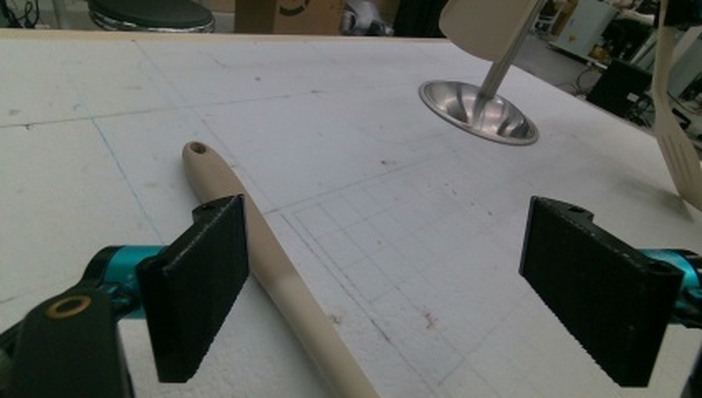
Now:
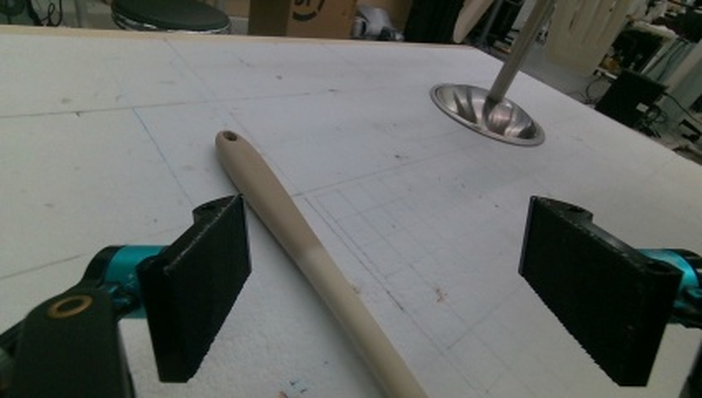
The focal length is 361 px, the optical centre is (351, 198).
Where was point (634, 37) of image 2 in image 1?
[624, 26]
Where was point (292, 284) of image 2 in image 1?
[264, 317]
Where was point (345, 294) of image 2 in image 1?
[321, 331]
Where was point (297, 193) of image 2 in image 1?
[273, 209]
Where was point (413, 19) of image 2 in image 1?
[402, 11]
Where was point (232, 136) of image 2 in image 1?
[200, 148]
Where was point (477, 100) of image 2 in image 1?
[468, 97]
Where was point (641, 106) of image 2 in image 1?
[632, 96]
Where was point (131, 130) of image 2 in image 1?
[88, 143]
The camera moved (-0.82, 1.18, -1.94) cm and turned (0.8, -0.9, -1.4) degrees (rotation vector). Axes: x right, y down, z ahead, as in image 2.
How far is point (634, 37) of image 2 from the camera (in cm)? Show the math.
Same point in image 1: (624, 26)
Lens distortion: small
With the camera's turn undone = (624, 26) rotated by (-0.8, 0.9, 1.4) degrees = (635, 37)
Shift in x = 635 - 634 = 1 px, too small to triangulate
Depth by eye ~ 345.7 cm
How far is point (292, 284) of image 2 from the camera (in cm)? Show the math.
Same point in image 1: (264, 317)
Lens distortion: small
With the camera's turn undone = (264, 317) rotated by (-0.8, 0.9, 1.4) degrees = (267, 320)
Shift in y = 320 - 284 = 36 px
Pixels from centre = 320 - 198 = 122 px
Depth = (focal length * move down - pixels from centre * move ahead) / shift = (361 * 1.18 - 122 * (-1.94)) / 36 = (425.98 - (-236.68)) / 36 = 662.66 / 36 = 18.4 cm
